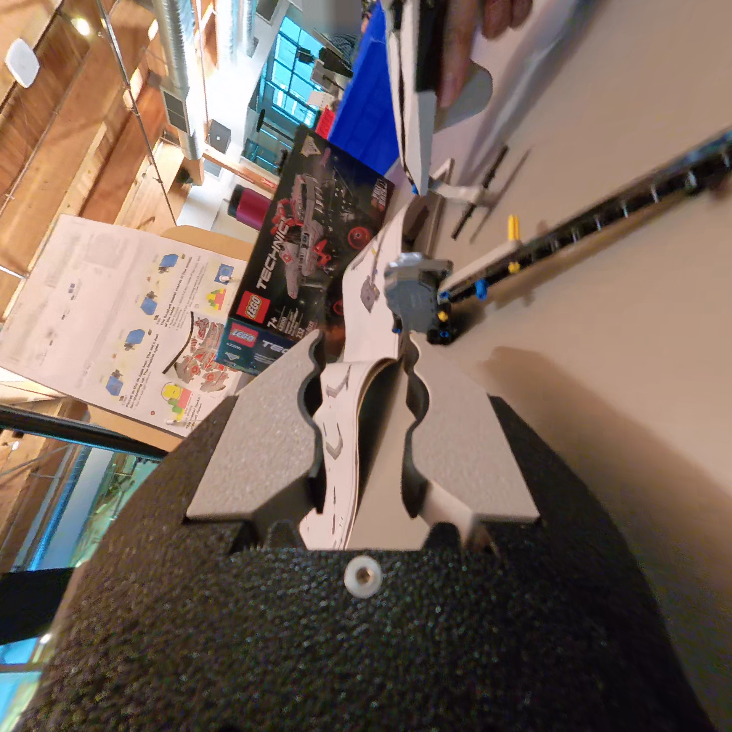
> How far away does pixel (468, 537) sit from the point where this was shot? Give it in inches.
About 2.5in from the camera.
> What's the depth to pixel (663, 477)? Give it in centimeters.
The depth is 8.6cm.
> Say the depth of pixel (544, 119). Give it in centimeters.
Maybe 18.6cm.
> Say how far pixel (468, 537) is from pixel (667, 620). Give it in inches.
Estimated: 2.4in.
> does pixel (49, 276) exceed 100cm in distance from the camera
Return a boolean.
False
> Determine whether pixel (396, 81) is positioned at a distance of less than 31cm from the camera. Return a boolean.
True
